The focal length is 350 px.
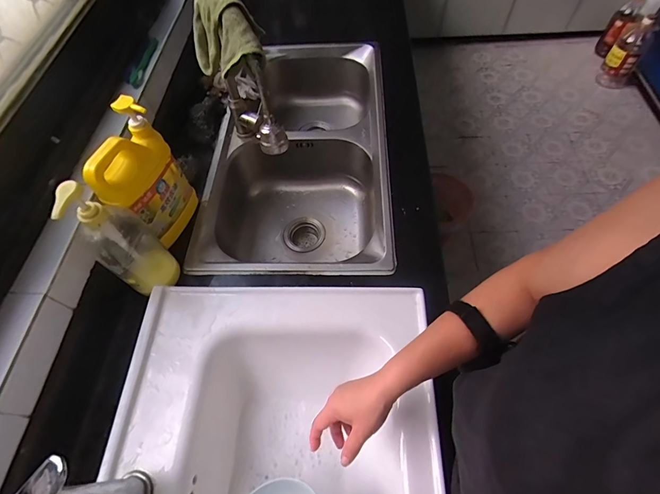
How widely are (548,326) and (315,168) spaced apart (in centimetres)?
76.6

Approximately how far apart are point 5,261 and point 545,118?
2.616m

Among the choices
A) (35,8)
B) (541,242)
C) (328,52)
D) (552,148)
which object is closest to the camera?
(35,8)

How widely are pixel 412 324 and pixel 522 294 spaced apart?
225 mm

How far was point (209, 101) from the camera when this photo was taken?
0.902 m

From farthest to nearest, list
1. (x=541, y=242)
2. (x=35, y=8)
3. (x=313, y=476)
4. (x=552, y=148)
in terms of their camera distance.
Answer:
1. (x=552, y=148)
2. (x=541, y=242)
3. (x=35, y=8)
4. (x=313, y=476)

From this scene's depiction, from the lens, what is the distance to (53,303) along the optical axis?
1.692ft

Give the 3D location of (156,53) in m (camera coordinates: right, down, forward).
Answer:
(-0.393, -0.438, 0.796)

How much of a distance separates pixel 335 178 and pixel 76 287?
641 mm

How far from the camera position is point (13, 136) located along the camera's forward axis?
0.545m

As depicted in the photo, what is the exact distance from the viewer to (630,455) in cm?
18.0

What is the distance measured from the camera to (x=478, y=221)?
160.0 centimetres

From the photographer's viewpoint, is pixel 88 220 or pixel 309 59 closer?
pixel 88 220

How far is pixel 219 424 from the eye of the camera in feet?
1.965

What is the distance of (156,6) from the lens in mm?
864

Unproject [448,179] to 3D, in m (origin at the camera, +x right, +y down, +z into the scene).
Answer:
(0.499, -0.286, 1.483)

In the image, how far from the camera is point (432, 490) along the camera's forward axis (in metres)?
0.464

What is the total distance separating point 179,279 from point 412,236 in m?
0.469

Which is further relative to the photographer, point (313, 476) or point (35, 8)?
point (35, 8)

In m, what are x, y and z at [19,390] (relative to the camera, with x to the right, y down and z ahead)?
(-0.412, 0.191, 0.466)

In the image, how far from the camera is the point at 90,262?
0.579 meters

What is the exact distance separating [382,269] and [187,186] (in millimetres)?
419
